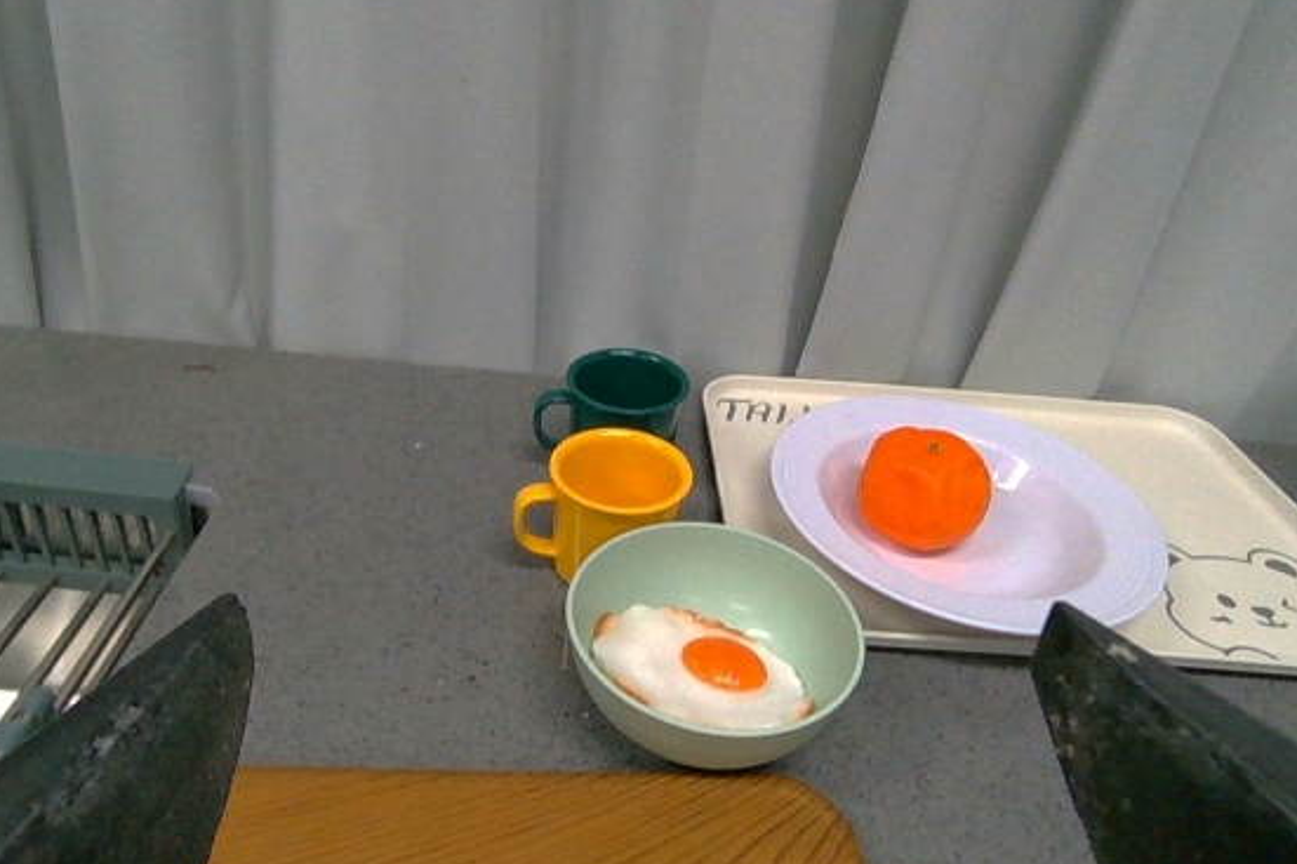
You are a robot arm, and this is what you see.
Query: If the wrist turned the camera toward the orange located at <923, 481>, would it be turning left or right?
Result: Right
Query: Suppose you stand behind the camera facing the same way. Which shoulder, right or left, is the plate located at <1072, 535> farther from?
Result: Left
